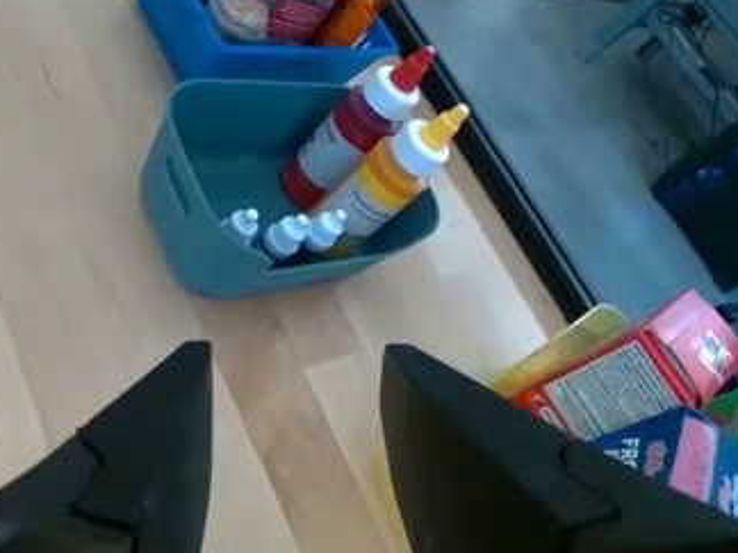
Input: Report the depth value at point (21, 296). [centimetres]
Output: From the lens, point (21, 296) is about 30.8cm away.
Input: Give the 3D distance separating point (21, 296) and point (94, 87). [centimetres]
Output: distance from point (21, 296) to point (94, 87) is roughly 14.6cm
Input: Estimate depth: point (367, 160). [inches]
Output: Point (367, 160) lies at roughly 15.5in from the camera.
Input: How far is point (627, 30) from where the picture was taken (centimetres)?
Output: The camera is separated from point (627, 30) by 333.2cm.
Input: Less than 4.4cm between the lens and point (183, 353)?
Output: No.
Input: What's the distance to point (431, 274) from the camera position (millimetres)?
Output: Point (431, 274) has a depth from the camera of 493mm.
